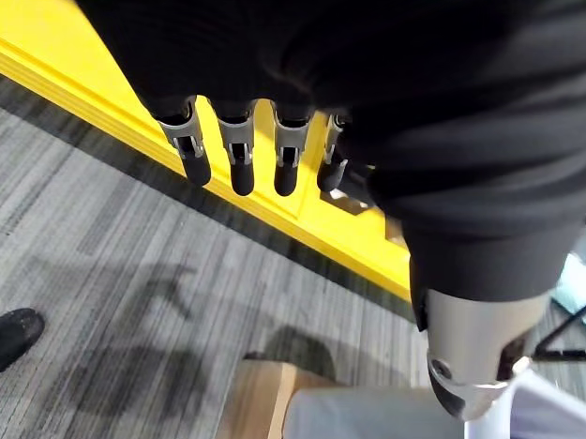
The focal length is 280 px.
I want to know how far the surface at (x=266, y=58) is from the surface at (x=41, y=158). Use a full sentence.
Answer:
The segment joining the surface at (x=266, y=58) and the surface at (x=41, y=158) has a length of 67.5 cm.
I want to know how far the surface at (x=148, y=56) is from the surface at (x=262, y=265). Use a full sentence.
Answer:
The segment joining the surface at (x=148, y=56) and the surface at (x=262, y=265) has a length of 64.3 cm.
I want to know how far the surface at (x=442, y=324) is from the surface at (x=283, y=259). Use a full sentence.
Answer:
The segment joining the surface at (x=442, y=324) and the surface at (x=283, y=259) has a length of 65.4 cm.
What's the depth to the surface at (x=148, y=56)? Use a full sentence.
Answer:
The estimated depth of the surface at (x=148, y=56) from the camera is 7.5 cm.
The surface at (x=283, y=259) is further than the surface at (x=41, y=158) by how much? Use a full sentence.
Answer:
With the surface at (x=41, y=158) set to zero depth, the surface at (x=283, y=259) sits at 18.5 cm.
